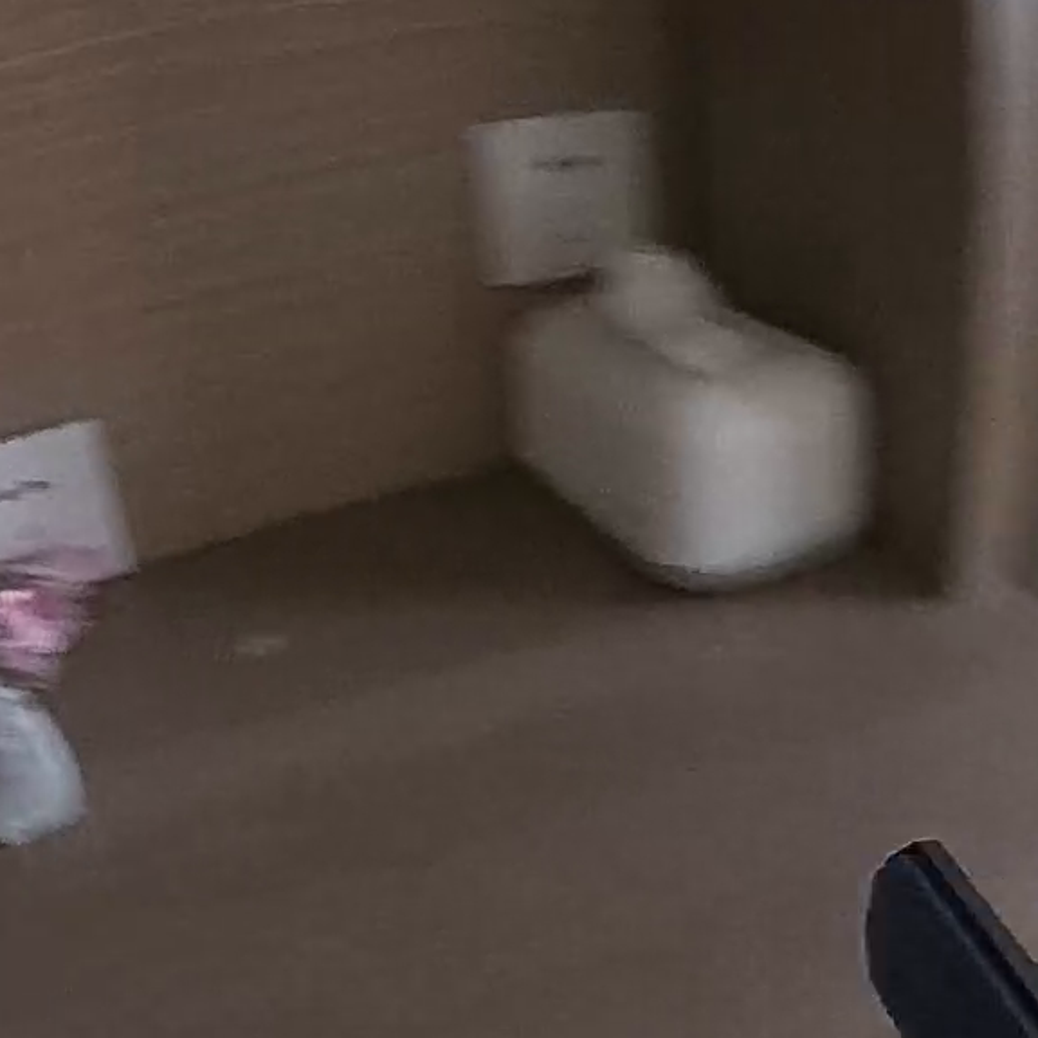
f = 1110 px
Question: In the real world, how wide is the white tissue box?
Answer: Something like 4.9 in.

